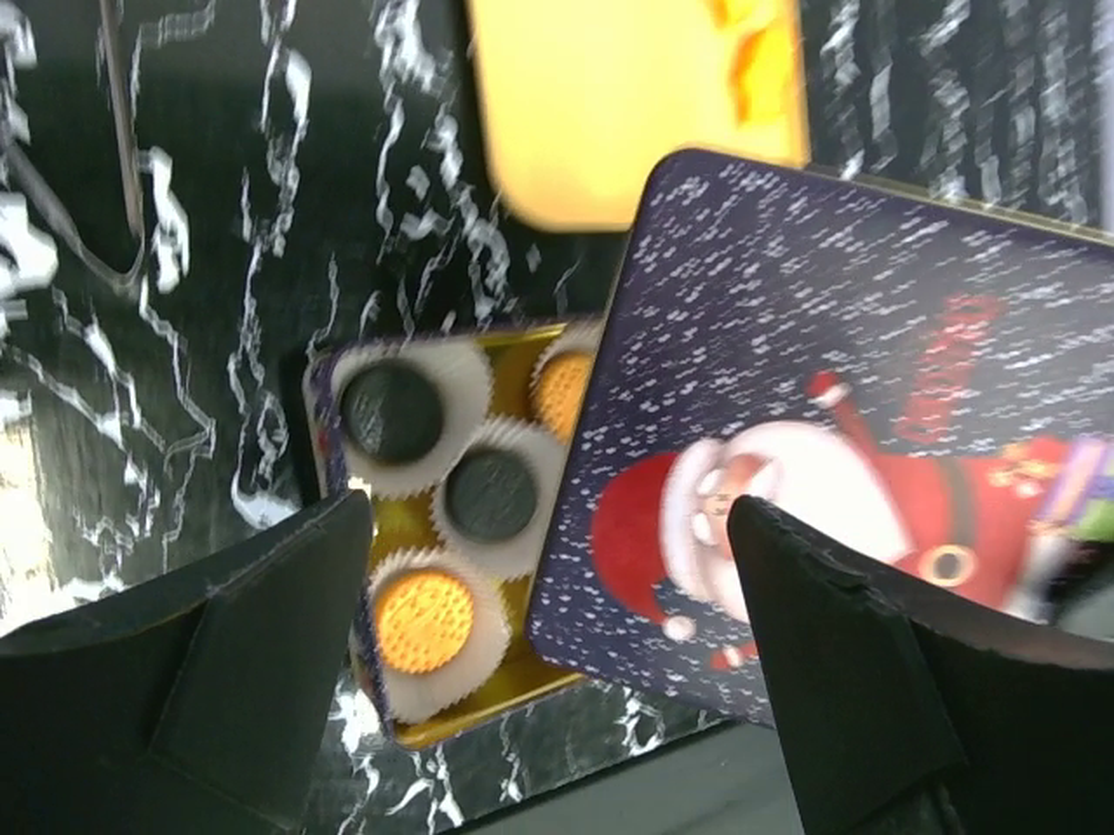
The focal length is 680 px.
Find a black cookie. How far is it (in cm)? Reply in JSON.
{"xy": [392, 409], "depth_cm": 30.7}
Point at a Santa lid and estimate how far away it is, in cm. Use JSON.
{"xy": [629, 561], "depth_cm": 20.8}
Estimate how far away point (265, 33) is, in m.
0.293
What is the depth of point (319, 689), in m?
0.120
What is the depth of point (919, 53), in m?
0.517
